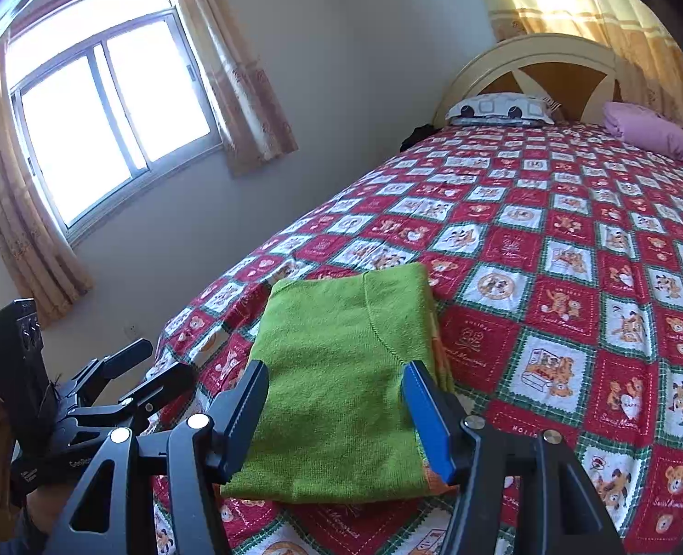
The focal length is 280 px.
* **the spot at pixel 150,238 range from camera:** 111.3 cm
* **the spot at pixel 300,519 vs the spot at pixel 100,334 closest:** the spot at pixel 300,519
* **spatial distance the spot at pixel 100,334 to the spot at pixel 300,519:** 138.2 cm
